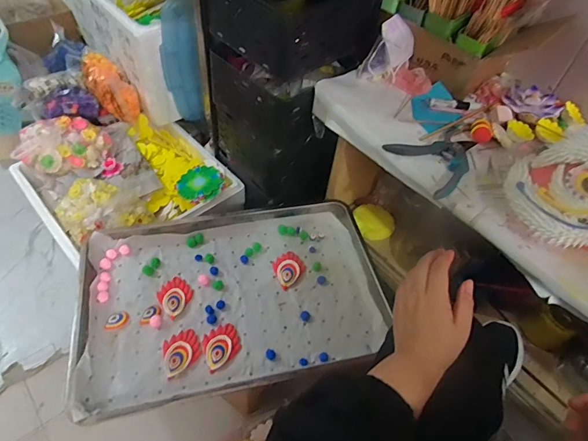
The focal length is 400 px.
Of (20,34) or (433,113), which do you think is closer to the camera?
(433,113)

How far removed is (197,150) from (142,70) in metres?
0.266

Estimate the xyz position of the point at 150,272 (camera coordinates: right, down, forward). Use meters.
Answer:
(-0.308, 0.111, 0.860)

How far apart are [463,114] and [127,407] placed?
0.844 metres

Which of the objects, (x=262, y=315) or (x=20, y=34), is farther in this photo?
(x=20, y=34)

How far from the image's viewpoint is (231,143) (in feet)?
3.615

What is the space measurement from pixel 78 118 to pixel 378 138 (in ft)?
2.905

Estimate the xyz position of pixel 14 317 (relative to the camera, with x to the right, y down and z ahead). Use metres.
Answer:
(-0.739, 0.256, 1.056)

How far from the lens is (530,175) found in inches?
25.60

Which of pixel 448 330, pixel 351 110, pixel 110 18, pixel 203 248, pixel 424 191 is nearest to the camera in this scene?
pixel 448 330

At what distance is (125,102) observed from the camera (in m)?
1.174

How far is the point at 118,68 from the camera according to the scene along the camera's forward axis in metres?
1.220

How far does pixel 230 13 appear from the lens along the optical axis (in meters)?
0.801

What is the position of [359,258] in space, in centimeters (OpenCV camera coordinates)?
(14.9, 8.7, 90.5)

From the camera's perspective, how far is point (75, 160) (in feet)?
3.626

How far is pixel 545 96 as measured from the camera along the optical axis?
0.830m

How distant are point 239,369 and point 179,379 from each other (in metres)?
0.108

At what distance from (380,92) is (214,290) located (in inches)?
21.72

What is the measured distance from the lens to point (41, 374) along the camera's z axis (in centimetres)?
97.0

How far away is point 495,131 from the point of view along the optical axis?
795 millimetres

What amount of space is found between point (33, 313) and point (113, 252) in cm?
39.9

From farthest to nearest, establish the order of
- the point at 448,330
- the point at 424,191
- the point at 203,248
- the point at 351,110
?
the point at 203,248
the point at 351,110
the point at 424,191
the point at 448,330

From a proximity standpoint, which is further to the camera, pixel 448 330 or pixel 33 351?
pixel 33 351
